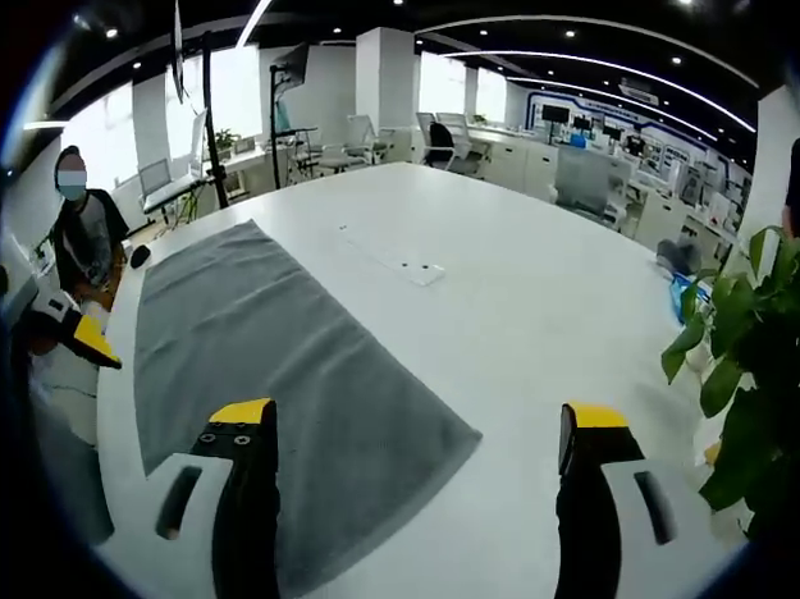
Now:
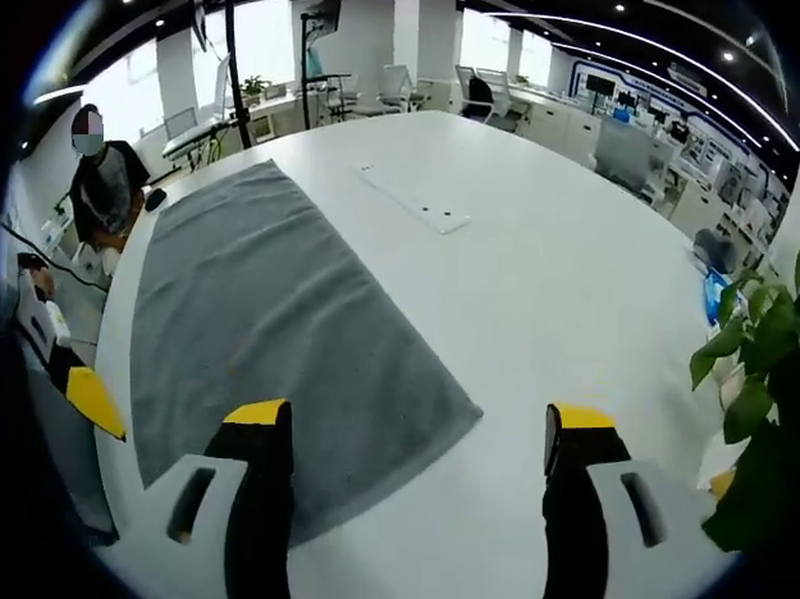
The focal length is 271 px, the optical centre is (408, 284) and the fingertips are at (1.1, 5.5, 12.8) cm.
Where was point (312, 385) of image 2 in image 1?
[327, 431]
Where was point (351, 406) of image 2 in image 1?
[365, 444]
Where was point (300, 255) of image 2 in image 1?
[296, 315]
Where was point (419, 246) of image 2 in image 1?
[403, 300]
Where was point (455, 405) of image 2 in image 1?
[457, 432]
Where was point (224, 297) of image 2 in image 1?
[228, 357]
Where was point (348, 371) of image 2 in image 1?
[359, 415]
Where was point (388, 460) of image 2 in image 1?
[405, 487]
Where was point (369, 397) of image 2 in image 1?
[380, 435]
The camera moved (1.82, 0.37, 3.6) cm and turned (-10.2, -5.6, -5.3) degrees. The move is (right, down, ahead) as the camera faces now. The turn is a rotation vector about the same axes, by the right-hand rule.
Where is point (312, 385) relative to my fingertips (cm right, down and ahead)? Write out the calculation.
Match in image 1: (327, 431)
Lens distortion: too large to triangulate
Depth by eye: about 20.3 cm
Right of the camera: about -7.9 cm
Down from the camera: about 8.4 cm
From the fingertips = (right, down, depth) - fingertips = (-7.9, 8.4, 20.3) - (1.1, 5.5, 12.8) = (-9.0, 2.9, 7.5) cm
Between the fingers? no
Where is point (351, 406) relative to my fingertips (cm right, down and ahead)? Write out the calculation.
Match in image 1: (365, 444)
Lens distortion: too large to triangulate
Depth by eye: about 19.3 cm
Right of the camera: about -4.5 cm
Down from the camera: about 9.5 cm
From the fingertips = (right, down, depth) - fingertips = (-4.5, 9.5, 19.3) - (1.1, 5.5, 12.8) = (-5.6, 4.0, 6.5) cm
Between the fingers? no
